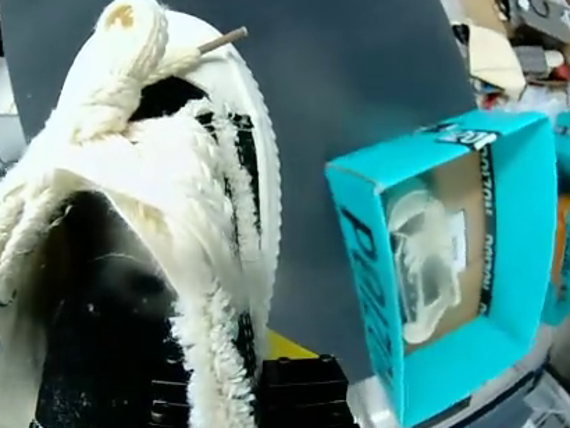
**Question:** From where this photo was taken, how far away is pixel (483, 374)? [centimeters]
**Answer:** 35.7 centimeters

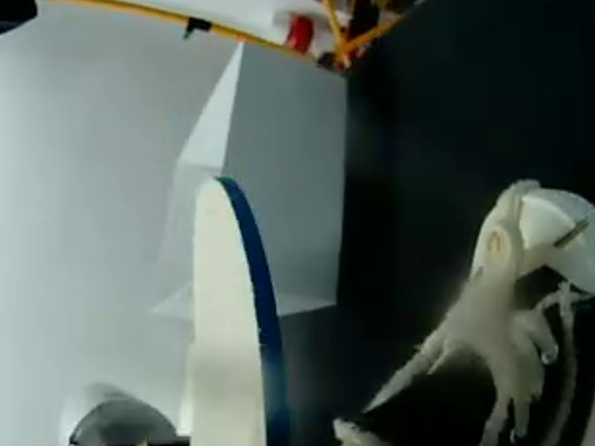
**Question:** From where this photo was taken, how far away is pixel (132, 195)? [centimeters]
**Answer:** 156.0 centimeters

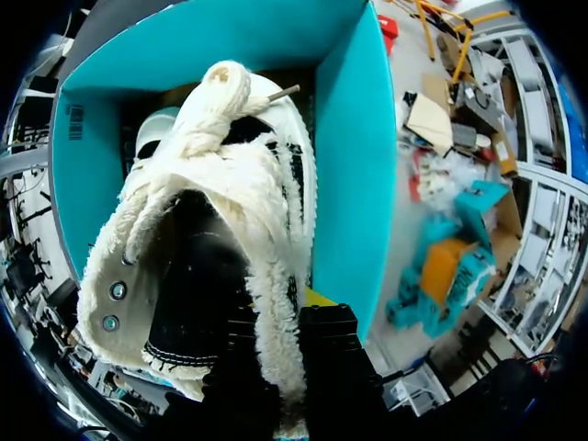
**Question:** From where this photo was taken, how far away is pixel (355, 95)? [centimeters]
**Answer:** 12.0 centimeters

